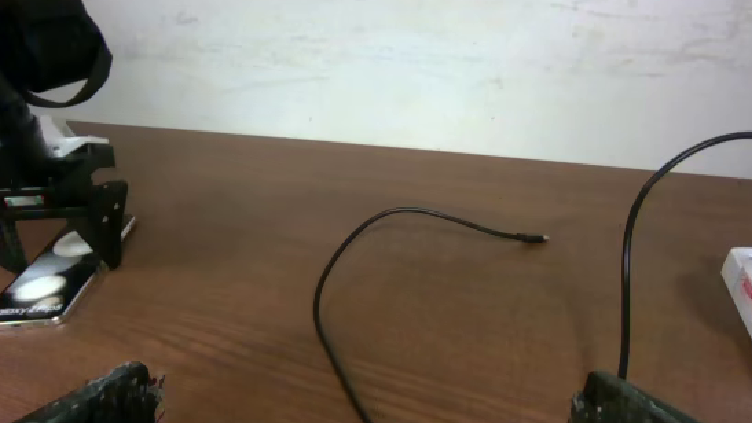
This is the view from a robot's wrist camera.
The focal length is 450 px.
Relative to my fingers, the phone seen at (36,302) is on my left.
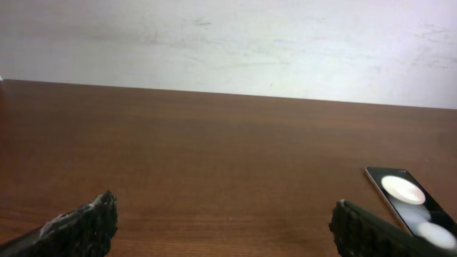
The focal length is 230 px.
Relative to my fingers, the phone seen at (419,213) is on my right.
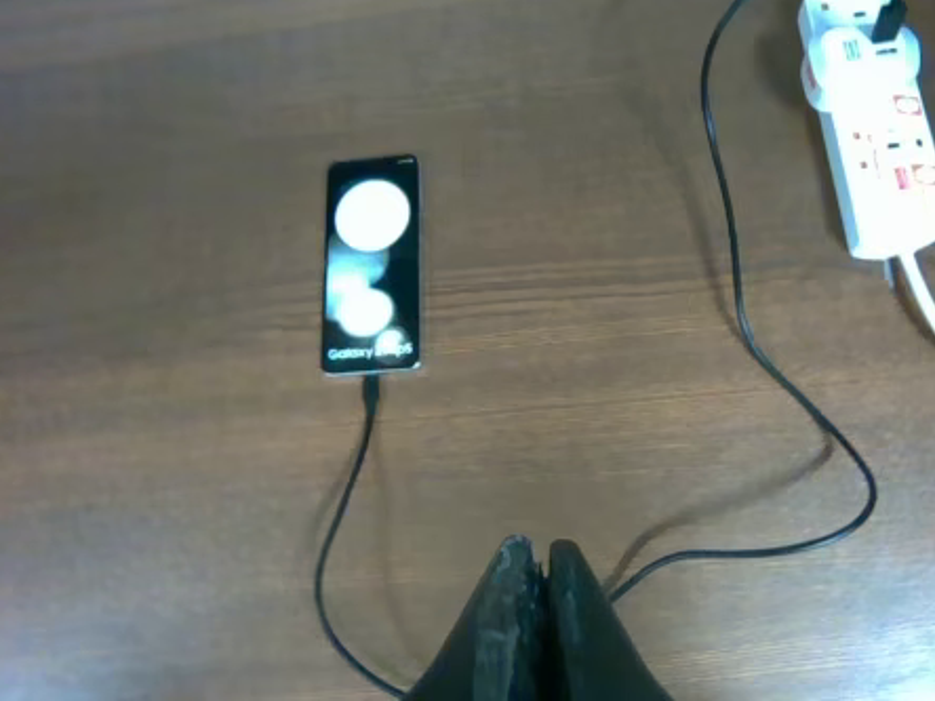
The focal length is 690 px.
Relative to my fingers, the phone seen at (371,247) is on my left.
